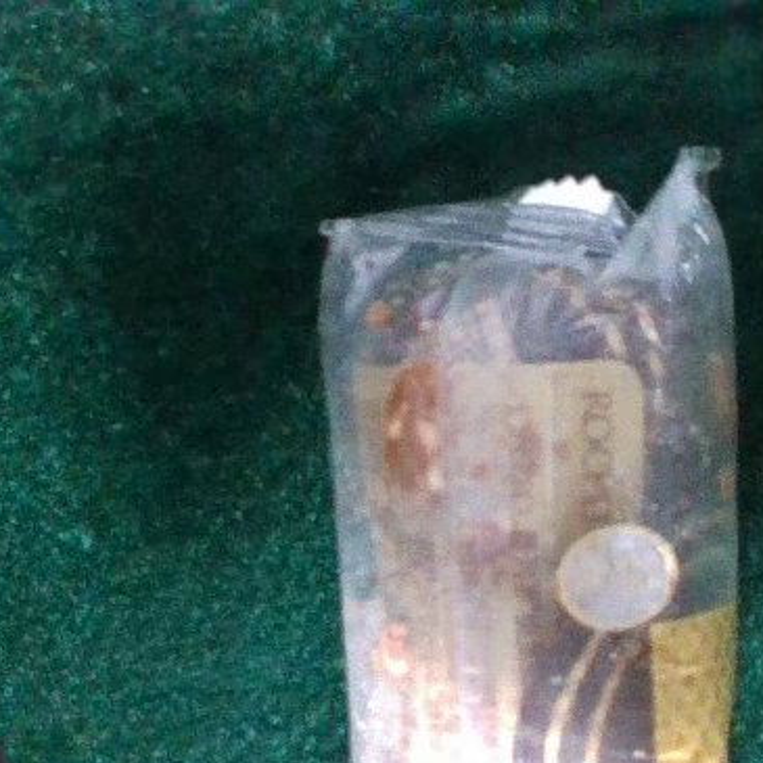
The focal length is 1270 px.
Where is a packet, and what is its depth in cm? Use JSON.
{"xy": [529, 375], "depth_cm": 13.0}
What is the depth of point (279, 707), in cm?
17.3
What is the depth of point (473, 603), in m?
0.14
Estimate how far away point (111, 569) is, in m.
0.17
